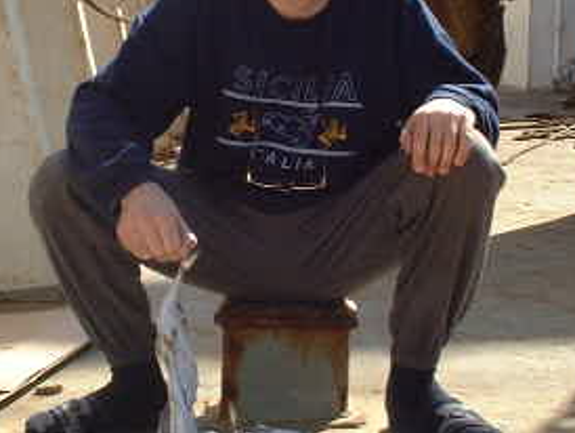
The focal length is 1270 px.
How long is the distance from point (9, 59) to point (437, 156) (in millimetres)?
2254

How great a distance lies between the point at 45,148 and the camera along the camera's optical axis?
166 inches

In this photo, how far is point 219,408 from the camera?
2.75 m

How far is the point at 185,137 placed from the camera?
2.70 m

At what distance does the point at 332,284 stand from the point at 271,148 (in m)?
0.31

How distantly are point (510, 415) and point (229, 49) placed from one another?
3.27ft

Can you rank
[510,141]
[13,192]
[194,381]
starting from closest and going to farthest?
[194,381]
[13,192]
[510,141]

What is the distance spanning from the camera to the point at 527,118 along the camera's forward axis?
10.7 meters

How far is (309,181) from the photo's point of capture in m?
2.57

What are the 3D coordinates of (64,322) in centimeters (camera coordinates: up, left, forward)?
(-31, 66, 378)

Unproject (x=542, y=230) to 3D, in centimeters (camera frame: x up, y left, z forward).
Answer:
(-6, -105, 523)

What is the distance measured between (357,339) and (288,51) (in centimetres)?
121

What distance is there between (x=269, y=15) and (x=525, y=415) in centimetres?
102

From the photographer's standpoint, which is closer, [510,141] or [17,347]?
[17,347]

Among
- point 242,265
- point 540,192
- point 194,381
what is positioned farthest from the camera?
point 540,192

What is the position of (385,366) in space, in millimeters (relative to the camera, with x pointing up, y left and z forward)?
(-375, -245, 3219)

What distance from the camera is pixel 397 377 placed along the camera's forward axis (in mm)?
2582

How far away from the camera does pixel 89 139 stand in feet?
7.67

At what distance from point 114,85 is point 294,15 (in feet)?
1.28

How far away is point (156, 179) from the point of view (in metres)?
2.41

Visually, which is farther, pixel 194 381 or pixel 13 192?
pixel 13 192

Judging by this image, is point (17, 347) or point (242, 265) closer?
point (242, 265)

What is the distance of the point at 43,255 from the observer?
432 centimetres
